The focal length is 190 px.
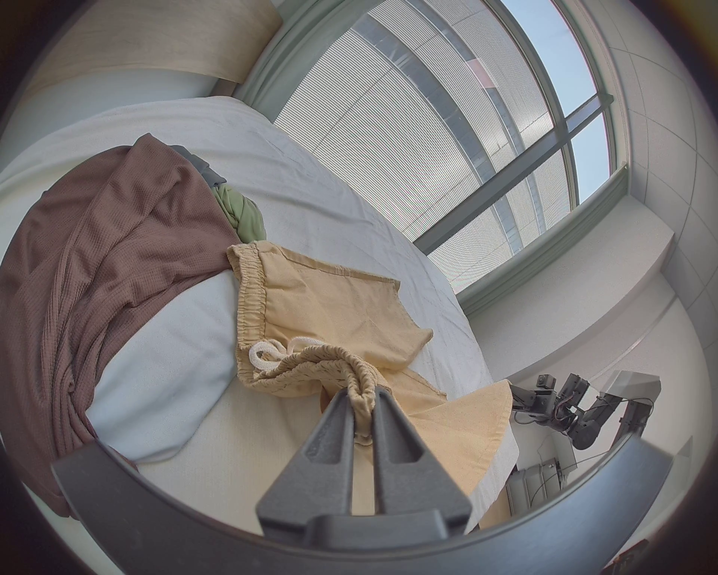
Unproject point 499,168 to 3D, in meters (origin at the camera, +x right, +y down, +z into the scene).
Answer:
(1.056, -0.902, 1.116)

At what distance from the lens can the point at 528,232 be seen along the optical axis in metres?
1.409

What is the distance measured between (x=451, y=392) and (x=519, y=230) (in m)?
1.697

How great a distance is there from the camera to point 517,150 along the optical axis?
1.004 m

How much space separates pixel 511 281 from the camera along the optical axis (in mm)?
1646

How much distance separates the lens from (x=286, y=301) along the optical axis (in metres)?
0.208

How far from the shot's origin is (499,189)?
1.132m

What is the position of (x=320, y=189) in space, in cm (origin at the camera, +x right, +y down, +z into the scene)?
(-13.8, -35.2, 64.2)

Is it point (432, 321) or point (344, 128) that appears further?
point (344, 128)

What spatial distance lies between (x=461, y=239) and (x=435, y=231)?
9.44 inches

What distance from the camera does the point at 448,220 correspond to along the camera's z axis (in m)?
1.381

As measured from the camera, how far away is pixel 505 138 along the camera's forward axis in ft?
3.105

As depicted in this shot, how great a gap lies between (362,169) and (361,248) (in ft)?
2.576

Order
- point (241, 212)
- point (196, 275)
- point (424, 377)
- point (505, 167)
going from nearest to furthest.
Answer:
point (196, 275), point (241, 212), point (424, 377), point (505, 167)

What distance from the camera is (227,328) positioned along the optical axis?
0.553 ft

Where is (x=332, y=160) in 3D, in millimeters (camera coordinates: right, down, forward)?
(-157, -758, 1025)

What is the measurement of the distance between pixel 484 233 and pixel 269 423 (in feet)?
5.907

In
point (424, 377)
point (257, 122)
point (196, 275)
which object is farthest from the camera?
point (257, 122)

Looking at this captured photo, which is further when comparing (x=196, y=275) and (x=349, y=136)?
(x=349, y=136)

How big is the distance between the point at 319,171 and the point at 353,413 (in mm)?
939

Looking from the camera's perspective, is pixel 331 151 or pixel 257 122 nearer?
pixel 257 122

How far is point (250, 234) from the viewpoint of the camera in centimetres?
25.8

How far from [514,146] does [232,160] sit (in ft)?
5.707
